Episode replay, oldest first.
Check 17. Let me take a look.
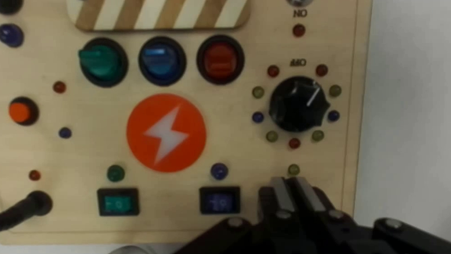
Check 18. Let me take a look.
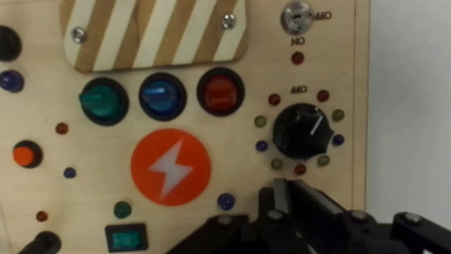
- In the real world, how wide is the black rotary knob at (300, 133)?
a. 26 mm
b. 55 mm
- a
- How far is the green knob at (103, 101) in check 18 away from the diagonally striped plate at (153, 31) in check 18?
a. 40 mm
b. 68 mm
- a
